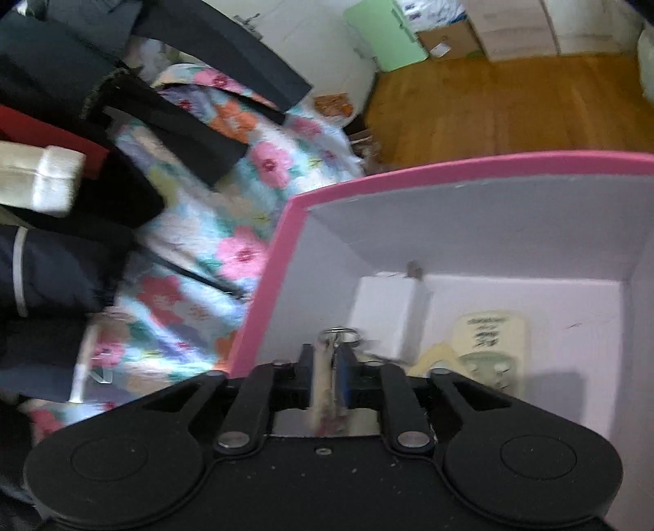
Can you tell how far the spot at pixel (489, 284) is from the camera? Measure in cm.

Roughly 18.1 cm from the viewpoint.

Let me know the depth of the spot at pixel (418, 121). Measure in cm.

Looks like 141.3 cm.

What's the range from the camera to the spot at pixel (254, 361)? Measure in cm.

It's roughly 16.6 cm from the lens.

